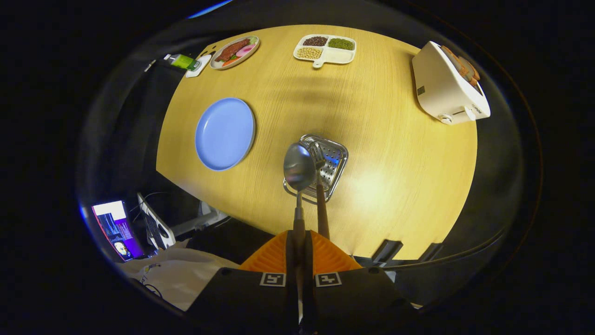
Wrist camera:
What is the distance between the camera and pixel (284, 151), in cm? 31.7
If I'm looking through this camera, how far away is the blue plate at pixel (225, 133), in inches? 13.7
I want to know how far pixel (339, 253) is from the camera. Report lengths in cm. 9.4
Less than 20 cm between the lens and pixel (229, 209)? No
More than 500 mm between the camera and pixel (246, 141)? No
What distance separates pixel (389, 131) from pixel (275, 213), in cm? 32.2
